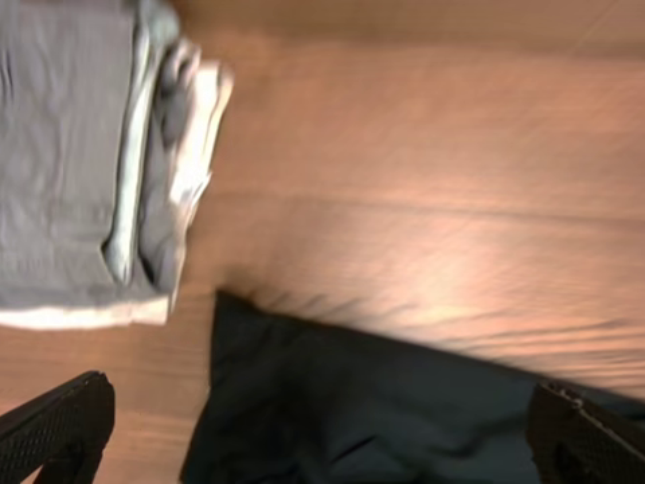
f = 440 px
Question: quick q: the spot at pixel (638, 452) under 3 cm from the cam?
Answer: nope

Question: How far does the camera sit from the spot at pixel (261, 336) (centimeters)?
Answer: about 39.3 cm

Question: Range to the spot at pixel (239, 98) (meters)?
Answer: about 0.424 m

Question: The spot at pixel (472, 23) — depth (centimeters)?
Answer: about 39.0 cm

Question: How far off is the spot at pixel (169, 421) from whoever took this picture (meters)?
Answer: about 0.388 m

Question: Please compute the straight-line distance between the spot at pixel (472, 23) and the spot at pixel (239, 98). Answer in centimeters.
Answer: about 22.5 cm

